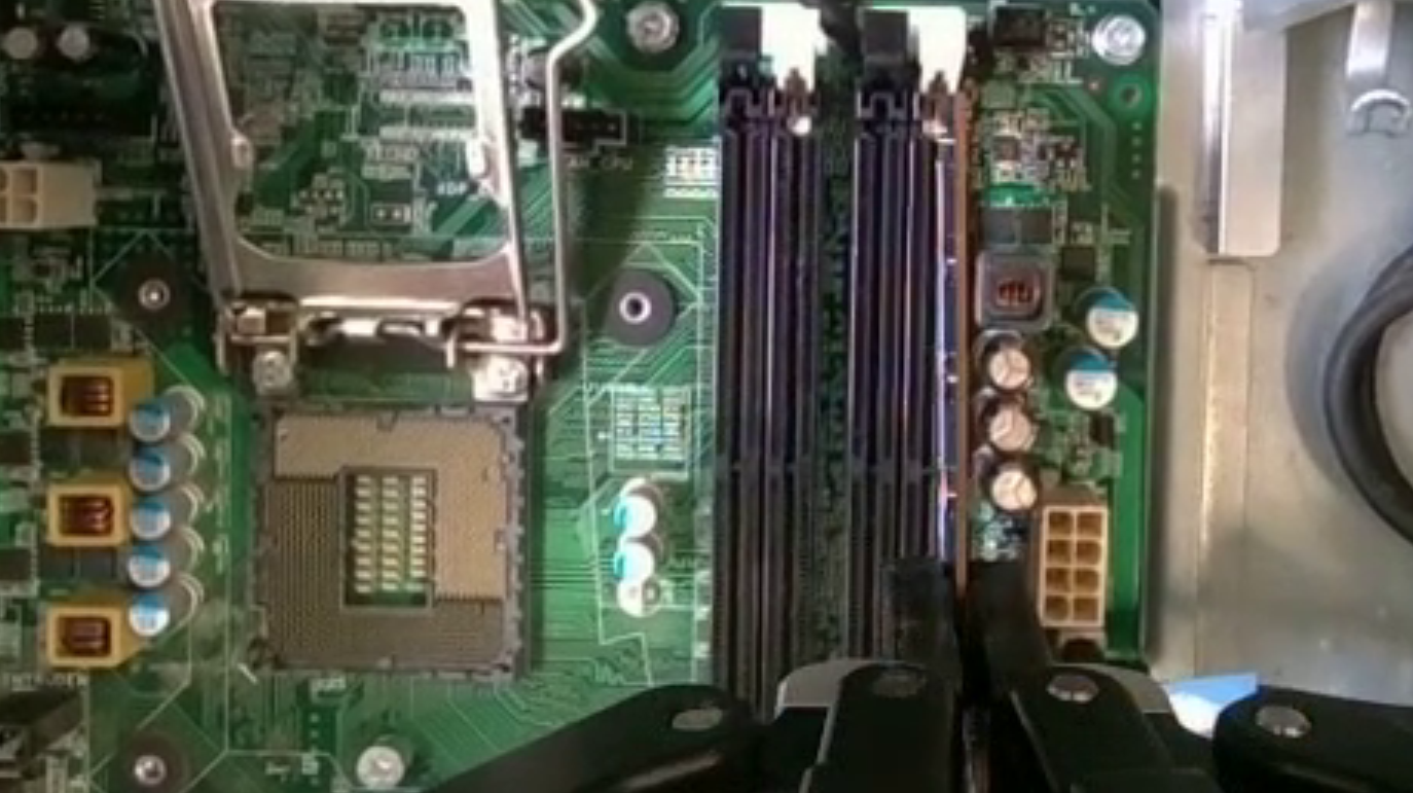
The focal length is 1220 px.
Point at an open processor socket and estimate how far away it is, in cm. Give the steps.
Location: (396, 532)
Edges: (388, 411), (388, 668)
Size in the image = 668 - 411 = 257 px
Physical size ~ 4.0 cm
Distance from the camera = focal length * physical size / size in the image = 1220 * 4.0 / 257 = 19.0 cm
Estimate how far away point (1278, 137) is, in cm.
19.6
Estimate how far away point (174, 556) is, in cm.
18.6
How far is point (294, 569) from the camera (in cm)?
18.8
